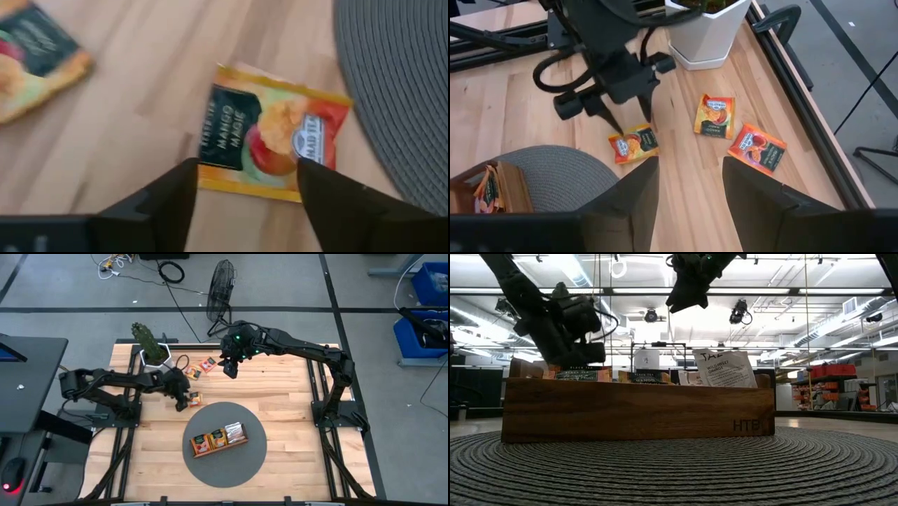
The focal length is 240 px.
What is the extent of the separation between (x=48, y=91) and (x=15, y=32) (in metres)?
0.039

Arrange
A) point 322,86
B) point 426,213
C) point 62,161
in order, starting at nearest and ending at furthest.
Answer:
1. point 426,213
2. point 62,161
3. point 322,86

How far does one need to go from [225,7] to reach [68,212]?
141 millimetres

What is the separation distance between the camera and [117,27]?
0.447 feet

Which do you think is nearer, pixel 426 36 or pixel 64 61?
pixel 64 61

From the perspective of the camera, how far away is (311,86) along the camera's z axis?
0.141m

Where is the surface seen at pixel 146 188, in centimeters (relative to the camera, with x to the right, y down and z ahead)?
(-2.4, 1.9, 7.4)

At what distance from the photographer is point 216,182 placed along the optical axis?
121mm

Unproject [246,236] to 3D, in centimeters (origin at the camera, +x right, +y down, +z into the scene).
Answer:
(1.2, 5.6, 11.9)

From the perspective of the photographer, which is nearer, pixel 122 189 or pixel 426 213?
pixel 426 213

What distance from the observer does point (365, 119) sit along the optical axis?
13.8 cm

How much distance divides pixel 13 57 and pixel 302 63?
158 millimetres

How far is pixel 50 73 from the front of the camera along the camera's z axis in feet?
0.405

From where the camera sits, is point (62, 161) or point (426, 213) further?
point (62, 161)

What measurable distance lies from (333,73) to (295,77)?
0.025 meters

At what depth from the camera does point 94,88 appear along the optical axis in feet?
0.417

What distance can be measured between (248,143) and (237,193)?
0.089 ft

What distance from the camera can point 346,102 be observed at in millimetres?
138

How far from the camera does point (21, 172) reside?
0.115 meters

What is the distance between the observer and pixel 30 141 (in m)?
0.118

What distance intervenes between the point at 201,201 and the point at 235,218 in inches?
0.76

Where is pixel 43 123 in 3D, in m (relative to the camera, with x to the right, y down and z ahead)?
(-0.092, -0.001, 0.120)

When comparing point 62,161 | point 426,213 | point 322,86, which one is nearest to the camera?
point 426,213
